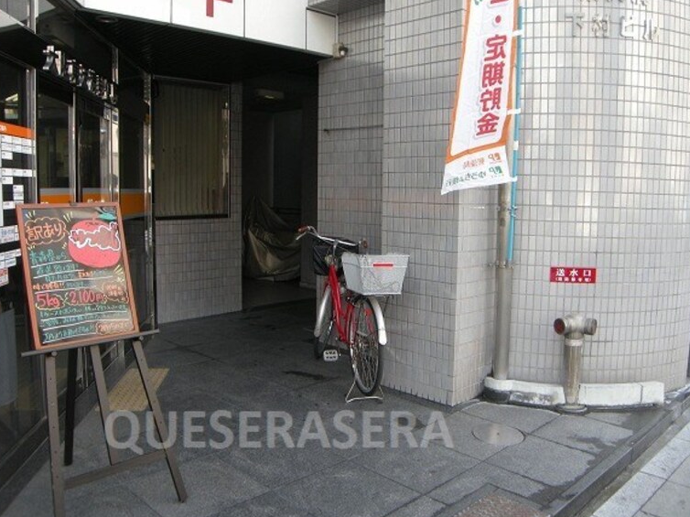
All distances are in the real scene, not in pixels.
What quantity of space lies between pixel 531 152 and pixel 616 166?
29.1 inches

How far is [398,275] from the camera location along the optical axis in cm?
505

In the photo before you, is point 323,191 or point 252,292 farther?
point 252,292

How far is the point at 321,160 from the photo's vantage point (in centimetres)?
698

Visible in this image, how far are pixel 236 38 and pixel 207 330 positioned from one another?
3632 mm

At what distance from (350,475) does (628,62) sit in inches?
158

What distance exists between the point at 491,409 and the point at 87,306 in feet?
11.0

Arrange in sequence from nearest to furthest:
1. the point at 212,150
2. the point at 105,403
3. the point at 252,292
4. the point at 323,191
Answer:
the point at 105,403
the point at 323,191
the point at 212,150
the point at 252,292

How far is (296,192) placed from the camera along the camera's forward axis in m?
13.1

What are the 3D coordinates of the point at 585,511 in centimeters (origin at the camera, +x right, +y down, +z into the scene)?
(152, 160, 392)

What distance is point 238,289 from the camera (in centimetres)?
890

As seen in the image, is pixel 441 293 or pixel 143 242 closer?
pixel 441 293

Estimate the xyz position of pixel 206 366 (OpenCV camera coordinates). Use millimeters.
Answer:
(-1415, 1103, 6395)

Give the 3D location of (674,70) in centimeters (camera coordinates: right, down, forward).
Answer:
(288, -164, 537)

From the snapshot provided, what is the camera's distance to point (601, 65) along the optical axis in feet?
16.9

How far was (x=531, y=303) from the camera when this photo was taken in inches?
211

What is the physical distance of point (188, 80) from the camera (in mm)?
8127

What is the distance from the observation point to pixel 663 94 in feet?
17.5

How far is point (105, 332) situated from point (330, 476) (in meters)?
1.69

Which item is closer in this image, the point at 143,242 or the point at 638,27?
the point at 638,27

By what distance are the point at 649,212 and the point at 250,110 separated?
29.2 feet

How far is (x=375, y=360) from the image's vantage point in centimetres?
529

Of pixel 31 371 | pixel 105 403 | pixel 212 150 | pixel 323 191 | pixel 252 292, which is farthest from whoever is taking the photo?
pixel 252 292
